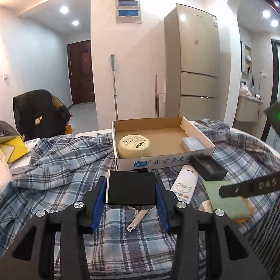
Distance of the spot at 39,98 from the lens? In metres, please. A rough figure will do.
Somewhere near 1.02 metres.
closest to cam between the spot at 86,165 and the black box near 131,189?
The black box near 131,189 is the nearer one.
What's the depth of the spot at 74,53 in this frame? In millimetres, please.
3147 millimetres.
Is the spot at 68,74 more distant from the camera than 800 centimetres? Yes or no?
No
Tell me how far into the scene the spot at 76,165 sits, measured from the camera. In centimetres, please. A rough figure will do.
That's 27 centimetres.
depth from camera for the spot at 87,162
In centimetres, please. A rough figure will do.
Roughly 28 centimetres from the viewpoint.
